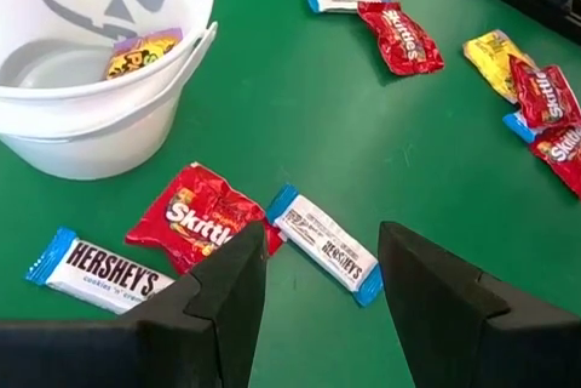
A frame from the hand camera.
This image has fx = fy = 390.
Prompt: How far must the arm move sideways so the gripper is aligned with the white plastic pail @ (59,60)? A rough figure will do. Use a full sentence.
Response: Laterally, the white plastic pail @ (59,60) lies away from the gripper tips by 18 cm to the left.

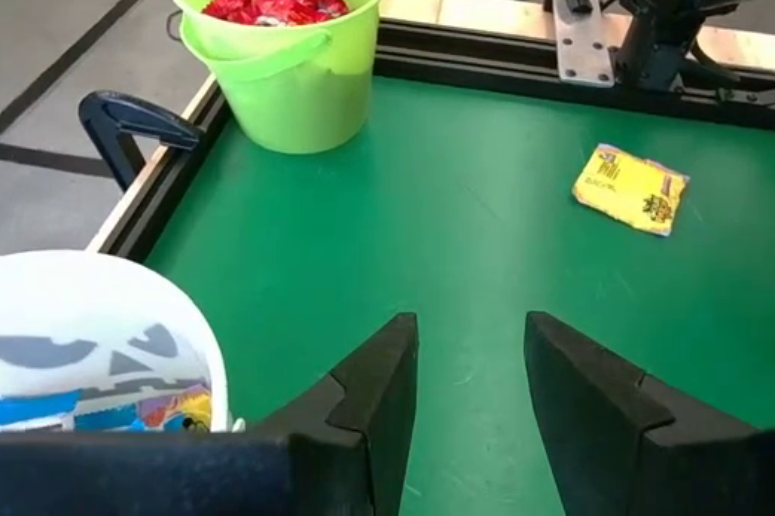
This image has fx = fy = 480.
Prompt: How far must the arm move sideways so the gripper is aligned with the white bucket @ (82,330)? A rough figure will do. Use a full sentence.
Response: Laterally, the white bucket @ (82,330) lies away from the gripper tips by 17 cm to the left.

